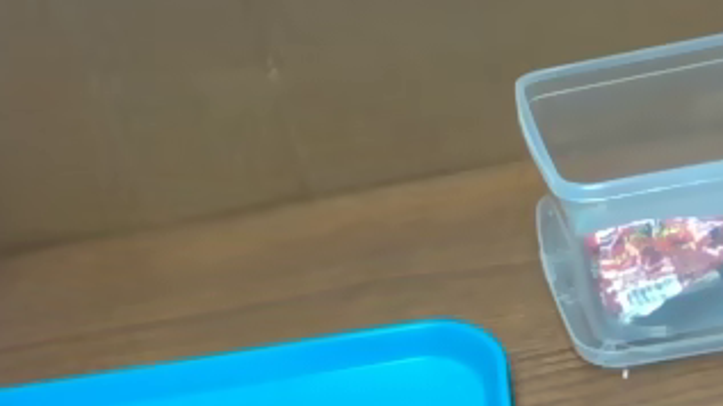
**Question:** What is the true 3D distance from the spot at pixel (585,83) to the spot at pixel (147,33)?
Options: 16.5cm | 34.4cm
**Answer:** 34.4cm

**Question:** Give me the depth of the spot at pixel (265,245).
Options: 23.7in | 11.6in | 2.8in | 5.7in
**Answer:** 23.7in

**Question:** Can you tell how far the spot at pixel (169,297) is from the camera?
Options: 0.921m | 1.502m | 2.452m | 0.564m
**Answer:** 0.564m

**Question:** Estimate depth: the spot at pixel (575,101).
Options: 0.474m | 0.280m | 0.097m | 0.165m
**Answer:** 0.474m

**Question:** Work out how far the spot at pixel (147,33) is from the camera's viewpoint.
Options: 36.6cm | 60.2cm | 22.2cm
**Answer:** 60.2cm

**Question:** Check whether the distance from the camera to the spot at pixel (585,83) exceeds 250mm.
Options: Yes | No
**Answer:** Yes

